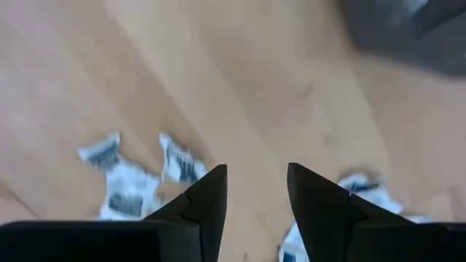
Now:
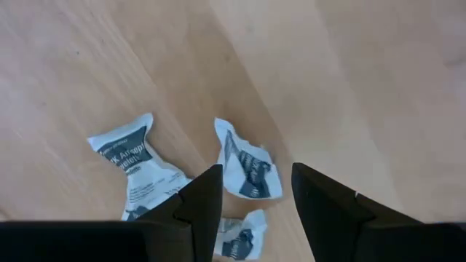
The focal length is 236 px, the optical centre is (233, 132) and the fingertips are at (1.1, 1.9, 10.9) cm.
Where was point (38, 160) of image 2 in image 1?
[43, 166]
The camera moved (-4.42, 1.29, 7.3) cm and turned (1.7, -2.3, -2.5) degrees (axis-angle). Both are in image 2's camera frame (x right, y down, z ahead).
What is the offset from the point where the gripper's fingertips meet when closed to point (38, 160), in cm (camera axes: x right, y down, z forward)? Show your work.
Match in image 1: (43, 166)
Lens distortion: small, but the shift is too small to rely on once the turn is undone
Depth by eye: about 13.9 cm
Right of the camera: about -11.7 cm
Down from the camera: about 1.7 cm
Offset = (right, down, depth) - fingertips = (-11.7, 1.7, 13.9) - (1.1, 1.9, 10.9) = (-12.8, -0.2, 3.0) cm
Between the fingers? no
